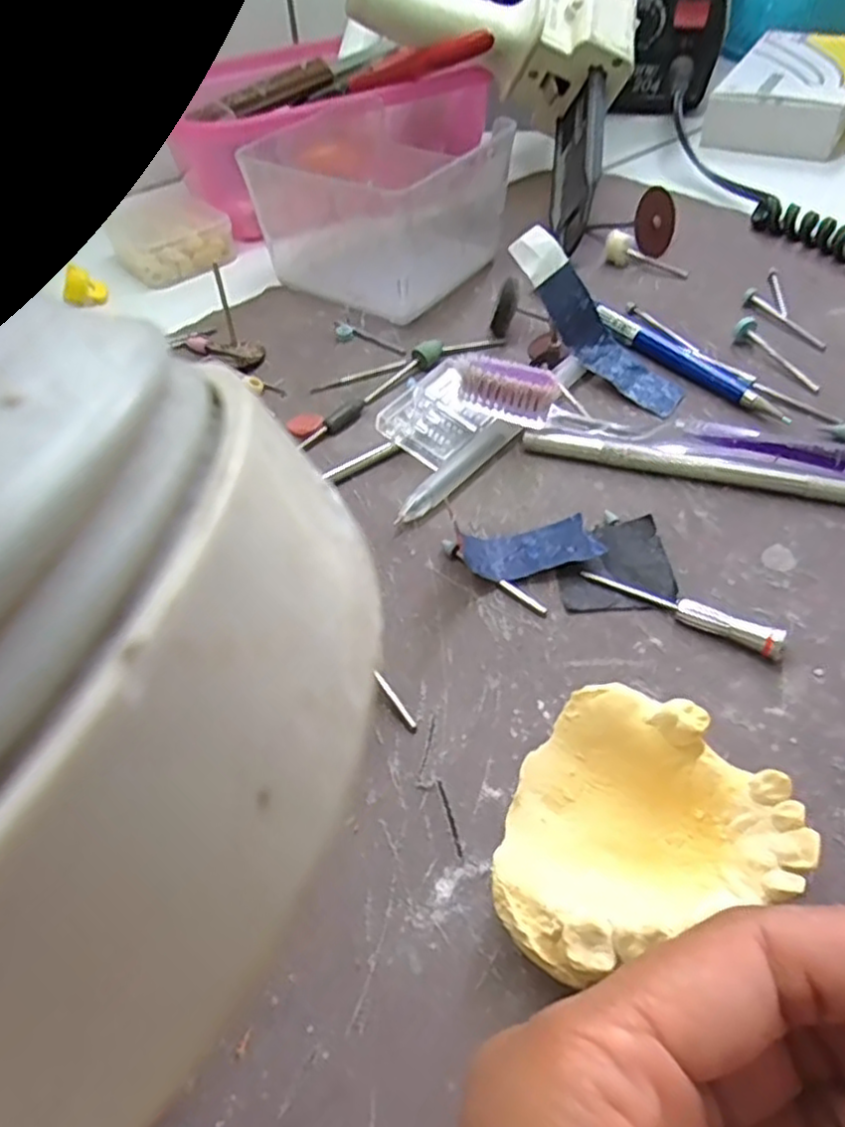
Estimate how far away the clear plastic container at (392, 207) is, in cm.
34.8
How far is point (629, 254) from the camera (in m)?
0.351
